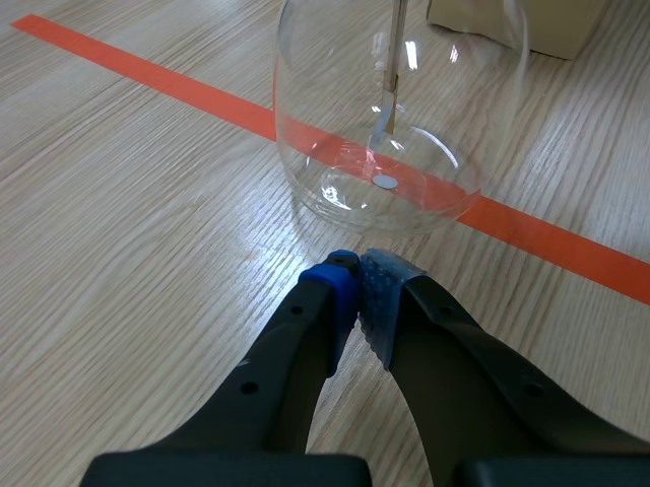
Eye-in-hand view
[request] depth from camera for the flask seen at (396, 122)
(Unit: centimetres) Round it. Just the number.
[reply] 22
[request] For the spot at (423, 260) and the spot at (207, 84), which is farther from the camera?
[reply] spot at (207, 84)
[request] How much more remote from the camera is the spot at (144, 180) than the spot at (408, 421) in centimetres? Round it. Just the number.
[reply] 7
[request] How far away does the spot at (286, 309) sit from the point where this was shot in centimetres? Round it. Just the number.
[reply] 9
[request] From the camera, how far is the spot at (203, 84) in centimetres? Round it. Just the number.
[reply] 24
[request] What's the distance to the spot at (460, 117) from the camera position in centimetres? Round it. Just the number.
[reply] 22
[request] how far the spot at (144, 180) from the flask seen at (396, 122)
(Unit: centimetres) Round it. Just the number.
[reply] 14
